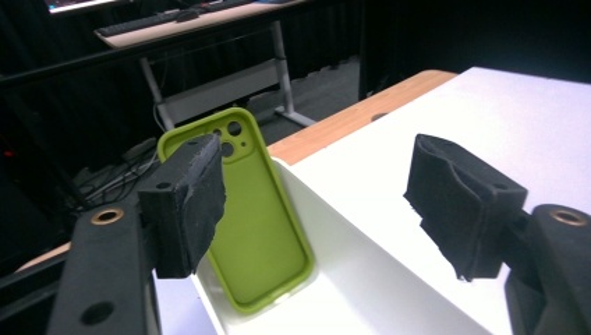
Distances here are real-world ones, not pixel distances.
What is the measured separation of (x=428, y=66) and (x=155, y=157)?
159.2cm

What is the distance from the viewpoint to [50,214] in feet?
3.98

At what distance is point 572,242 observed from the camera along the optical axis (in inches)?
2.36

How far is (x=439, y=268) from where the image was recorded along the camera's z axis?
255 mm

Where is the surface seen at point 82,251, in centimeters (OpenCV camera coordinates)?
(-4.3, 1.7, 6.0)

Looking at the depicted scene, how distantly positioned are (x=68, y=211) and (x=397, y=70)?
5.510ft

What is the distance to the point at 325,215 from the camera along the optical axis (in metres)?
0.21

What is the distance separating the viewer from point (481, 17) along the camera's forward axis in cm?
112.0

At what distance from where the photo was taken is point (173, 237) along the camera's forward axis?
0.252 ft

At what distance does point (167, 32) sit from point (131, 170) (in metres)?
0.98

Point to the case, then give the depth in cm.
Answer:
(251, 224), 24.4 cm

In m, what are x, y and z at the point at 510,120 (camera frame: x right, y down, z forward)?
(0.307, -0.067, 0.427)

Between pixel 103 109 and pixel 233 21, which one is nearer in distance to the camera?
pixel 233 21

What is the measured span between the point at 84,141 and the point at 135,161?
0.28 m

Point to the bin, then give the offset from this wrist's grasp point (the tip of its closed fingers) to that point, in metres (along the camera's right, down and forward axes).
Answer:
[363,279], offset (0.035, 0.072, 0.087)

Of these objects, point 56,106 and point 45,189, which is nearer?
point 45,189

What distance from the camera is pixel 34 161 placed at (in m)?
1.16

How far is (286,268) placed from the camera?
0.25 metres

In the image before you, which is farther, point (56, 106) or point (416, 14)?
point (56, 106)
